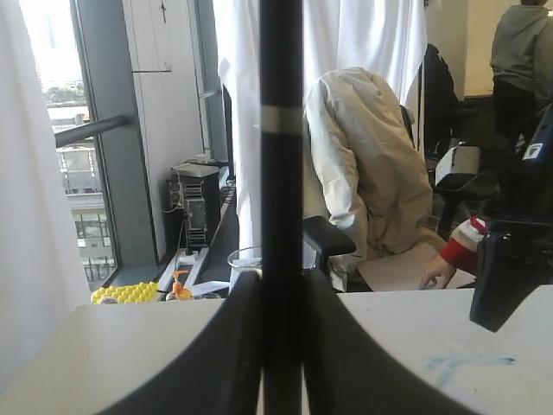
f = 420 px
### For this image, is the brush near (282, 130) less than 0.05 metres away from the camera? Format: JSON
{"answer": false}

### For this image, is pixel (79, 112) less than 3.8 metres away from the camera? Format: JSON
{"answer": true}

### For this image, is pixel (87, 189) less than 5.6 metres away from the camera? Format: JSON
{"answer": true}

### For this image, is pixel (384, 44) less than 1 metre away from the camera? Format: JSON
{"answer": false}

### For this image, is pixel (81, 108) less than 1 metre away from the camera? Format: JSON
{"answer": false}

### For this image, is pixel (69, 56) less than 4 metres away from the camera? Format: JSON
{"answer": true}

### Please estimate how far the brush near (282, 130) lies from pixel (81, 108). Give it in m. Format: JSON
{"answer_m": 2.38}

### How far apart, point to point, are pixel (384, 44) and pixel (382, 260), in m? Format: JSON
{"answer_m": 1.13}

